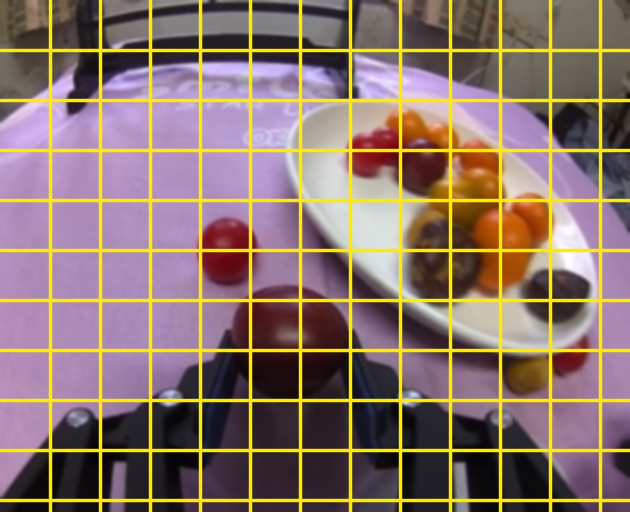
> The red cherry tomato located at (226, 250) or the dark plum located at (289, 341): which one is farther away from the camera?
The red cherry tomato
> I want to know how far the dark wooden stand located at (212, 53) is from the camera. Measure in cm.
Approximately 32.2 centimetres
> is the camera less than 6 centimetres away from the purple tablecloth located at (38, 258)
Nope
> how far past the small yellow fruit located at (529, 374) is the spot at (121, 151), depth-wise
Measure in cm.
Approximately 8.1 centimetres
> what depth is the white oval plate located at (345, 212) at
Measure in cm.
Approximately 19.4 centimetres
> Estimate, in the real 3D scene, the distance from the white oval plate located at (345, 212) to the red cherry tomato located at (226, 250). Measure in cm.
Approximately 8.3 centimetres
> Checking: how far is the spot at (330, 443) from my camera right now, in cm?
Approximately 11.3 centimetres
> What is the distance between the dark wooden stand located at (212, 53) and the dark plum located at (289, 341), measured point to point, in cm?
Approximately 38.2 centimetres
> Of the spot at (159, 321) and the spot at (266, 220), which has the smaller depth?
The spot at (159, 321)
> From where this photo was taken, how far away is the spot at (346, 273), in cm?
Approximately 17.0 centimetres
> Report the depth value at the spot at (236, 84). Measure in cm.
Approximately 32.2 centimetres
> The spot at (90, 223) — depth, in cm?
Approximately 16.1 centimetres
